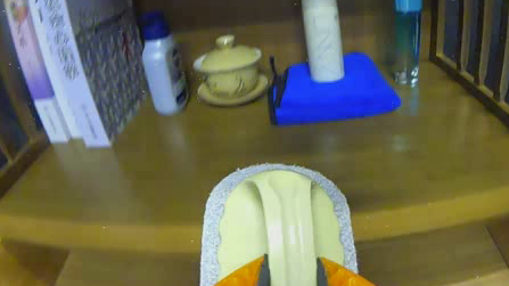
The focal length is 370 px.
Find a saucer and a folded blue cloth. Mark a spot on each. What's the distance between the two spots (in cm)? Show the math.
Saucer: at (240, 100), depth ≈ 43.9 cm
Folded blue cloth: at (339, 95), depth ≈ 41.6 cm
Offset across the image ≈ 11.4 cm
Depth offset = 43.9 - 41.6 = 2.3 cm
Straight-line distance = √(offset across the image² + depth offset²) = √(11.4² + 2.3²) = 11.6 cm
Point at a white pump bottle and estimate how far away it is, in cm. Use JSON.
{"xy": [322, 22], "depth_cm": 43.5}
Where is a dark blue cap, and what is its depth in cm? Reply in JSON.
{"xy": [155, 27], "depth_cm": 39.3}
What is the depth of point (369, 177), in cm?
30.6
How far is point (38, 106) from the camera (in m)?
0.368
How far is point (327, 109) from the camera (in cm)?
40.2
